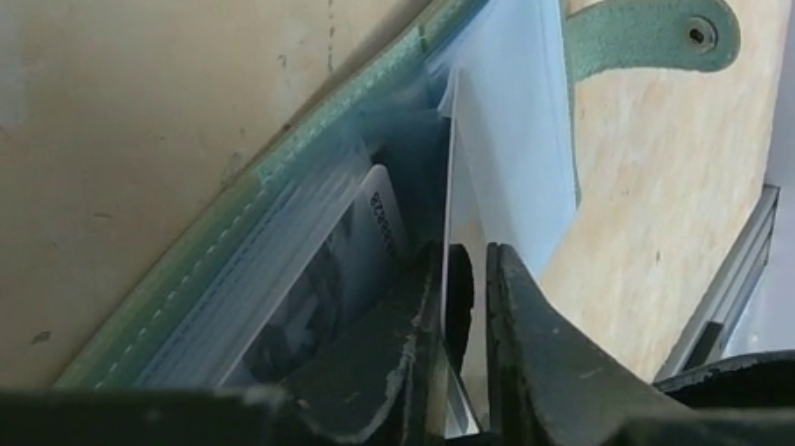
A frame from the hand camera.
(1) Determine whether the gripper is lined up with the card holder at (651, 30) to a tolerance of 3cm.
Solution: no
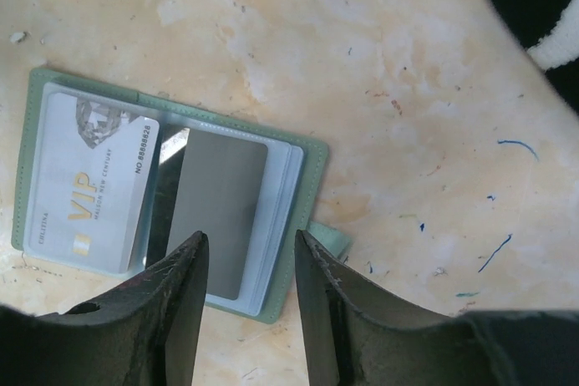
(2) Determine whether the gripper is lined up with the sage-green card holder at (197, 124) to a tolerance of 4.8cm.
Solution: yes
